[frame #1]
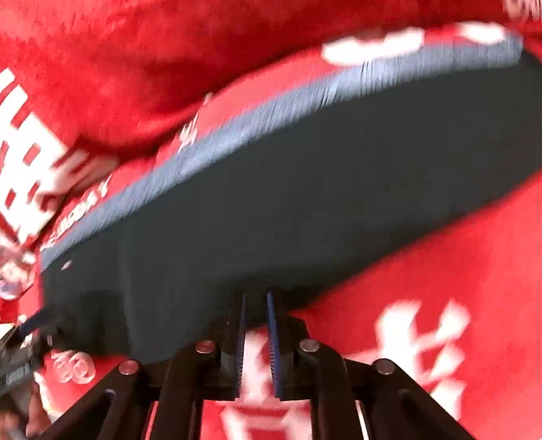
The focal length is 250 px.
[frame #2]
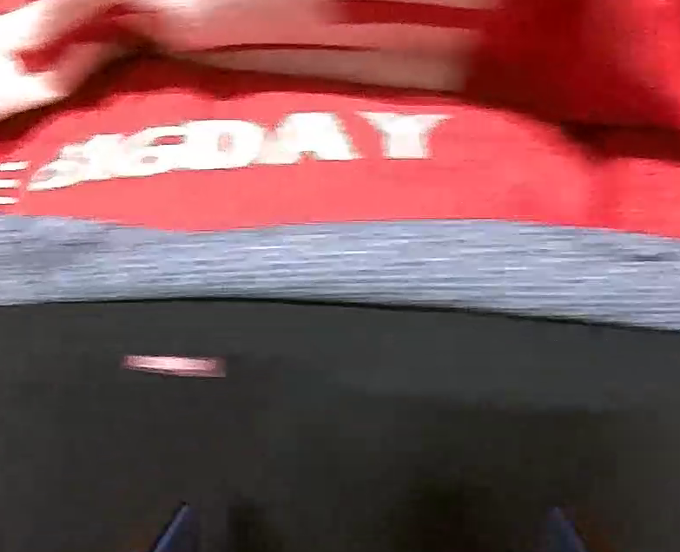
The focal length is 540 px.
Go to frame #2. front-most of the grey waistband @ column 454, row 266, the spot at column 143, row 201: grey waistband @ column 454, row 266
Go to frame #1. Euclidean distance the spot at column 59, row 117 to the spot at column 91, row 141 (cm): 6.6
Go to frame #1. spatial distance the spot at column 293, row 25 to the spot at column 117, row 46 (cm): 19.8
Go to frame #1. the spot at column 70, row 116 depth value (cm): 23.1
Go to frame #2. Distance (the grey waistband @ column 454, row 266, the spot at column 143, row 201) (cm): 12.2
